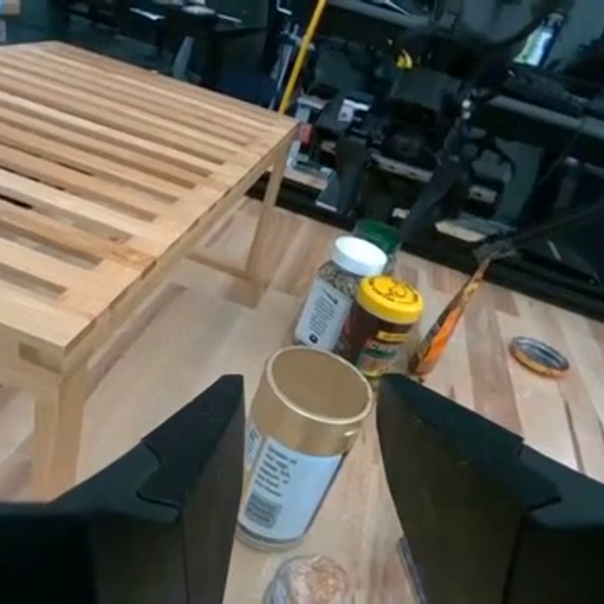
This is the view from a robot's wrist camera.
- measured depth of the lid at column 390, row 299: 38.6 cm
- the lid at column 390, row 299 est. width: 4.6 cm
